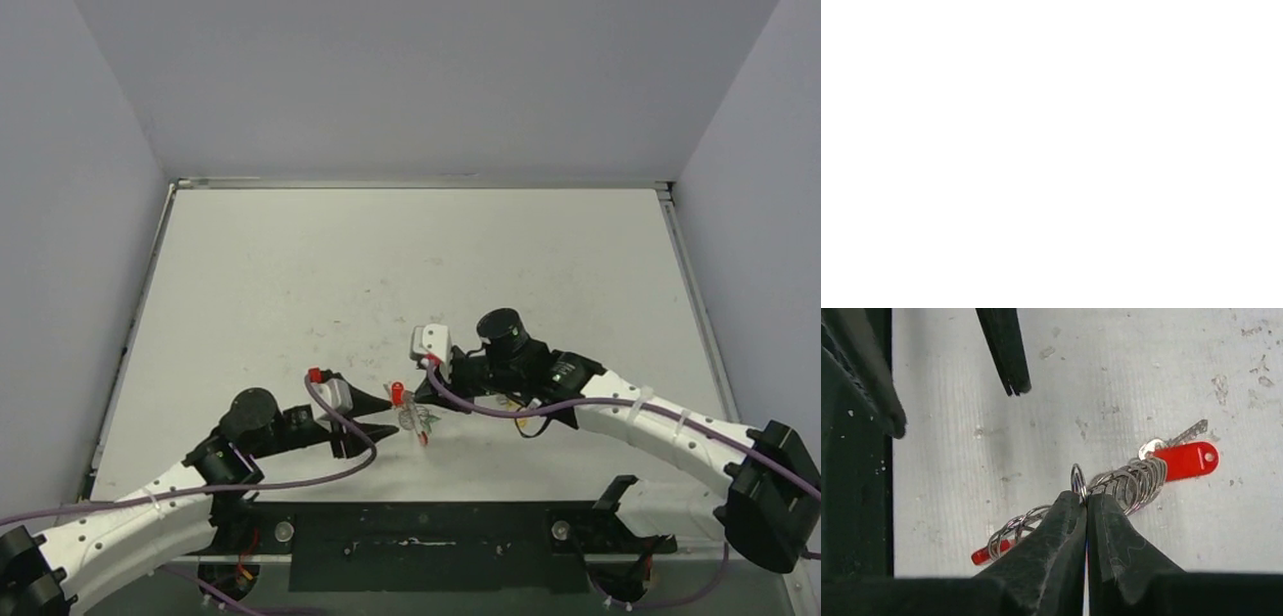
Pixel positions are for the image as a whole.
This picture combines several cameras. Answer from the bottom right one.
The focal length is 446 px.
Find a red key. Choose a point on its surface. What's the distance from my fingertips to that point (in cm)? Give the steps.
Where the fingertips would meet: at (1085, 503), depth ≈ 14.9 cm
Red key: at (1186, 461), depth ≈ 29.6 cm
Ahead = object depth − fingertip depth = 29.6 − 14.9 = 14.7 cm
Right of the fingertips ≈ 6.4 cm
Down from the fingertips ≈ -1.0 cm
Straight-line distance = √(ahead² + right² + down²) = √(14.7² + 6.4² + (-1.0)²) = 16.1 cm
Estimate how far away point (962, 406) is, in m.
0.30
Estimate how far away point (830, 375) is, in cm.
30.3
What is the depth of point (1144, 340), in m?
0.31
